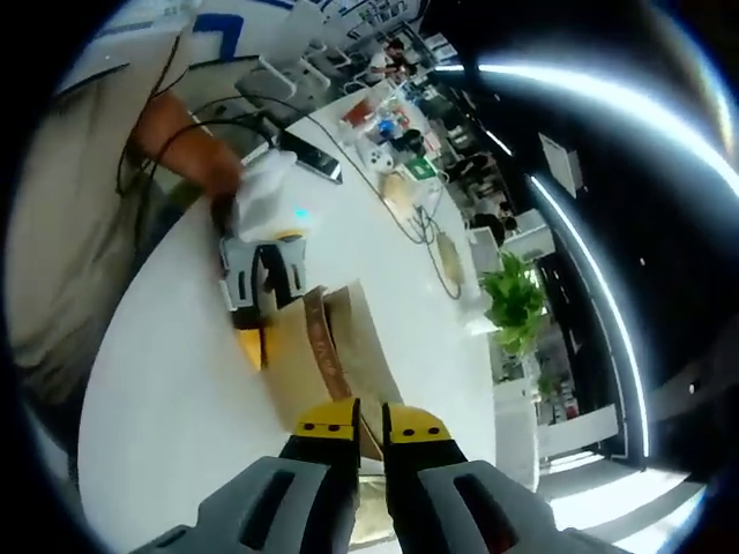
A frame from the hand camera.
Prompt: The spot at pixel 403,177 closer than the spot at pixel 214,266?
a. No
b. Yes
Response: a. No

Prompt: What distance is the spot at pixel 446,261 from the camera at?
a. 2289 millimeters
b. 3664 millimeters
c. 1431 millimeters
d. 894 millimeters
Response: d. 894 millimeters

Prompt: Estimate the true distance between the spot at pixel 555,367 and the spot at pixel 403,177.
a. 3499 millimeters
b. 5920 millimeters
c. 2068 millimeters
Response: b. 5920 millimeters

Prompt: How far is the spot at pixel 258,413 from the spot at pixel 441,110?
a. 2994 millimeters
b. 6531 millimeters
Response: b. 6531 millimeters

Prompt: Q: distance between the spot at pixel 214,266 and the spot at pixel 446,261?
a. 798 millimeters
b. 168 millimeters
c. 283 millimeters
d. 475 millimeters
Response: a. 798 millimeters

